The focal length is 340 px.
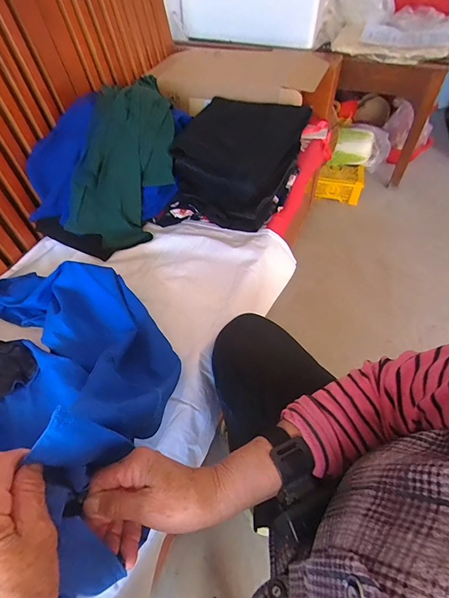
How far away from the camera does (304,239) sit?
1.262 meters

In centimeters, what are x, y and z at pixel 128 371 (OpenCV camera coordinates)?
(-14.3, 10.7, 50.9)

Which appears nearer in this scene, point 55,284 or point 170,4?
point 55,284

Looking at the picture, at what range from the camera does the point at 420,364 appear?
0.315 m

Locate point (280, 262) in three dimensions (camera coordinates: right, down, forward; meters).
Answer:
(0.123, -0.079, 0.743)

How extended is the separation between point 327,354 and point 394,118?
1241 mm

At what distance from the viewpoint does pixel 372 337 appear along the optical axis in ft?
3.607

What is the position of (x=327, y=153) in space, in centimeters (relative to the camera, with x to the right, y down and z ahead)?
(32.8, -46.3, 109.1)

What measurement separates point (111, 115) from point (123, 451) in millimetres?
636

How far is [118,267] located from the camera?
0.710 metres

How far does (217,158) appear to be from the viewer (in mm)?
681

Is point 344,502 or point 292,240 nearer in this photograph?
point 344,502

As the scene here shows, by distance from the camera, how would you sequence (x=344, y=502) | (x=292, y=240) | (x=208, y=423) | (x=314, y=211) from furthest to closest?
1. (x=314, y=211)
2. (x=292, y=240)
3. (x=208, y=423)
4. (x=344, y=502)

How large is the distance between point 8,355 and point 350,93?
5.394ft

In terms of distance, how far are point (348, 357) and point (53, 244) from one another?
2.891ft

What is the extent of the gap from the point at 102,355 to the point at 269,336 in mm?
245

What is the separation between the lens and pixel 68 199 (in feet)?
2.346

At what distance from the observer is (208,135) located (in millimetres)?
736

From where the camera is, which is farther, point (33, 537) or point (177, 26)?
point (177, 26)

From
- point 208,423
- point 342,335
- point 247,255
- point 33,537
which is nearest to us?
point 33,537

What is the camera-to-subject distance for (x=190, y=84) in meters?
1.149

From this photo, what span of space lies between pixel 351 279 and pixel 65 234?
0.930 m

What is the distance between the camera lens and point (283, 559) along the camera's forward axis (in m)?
0.336
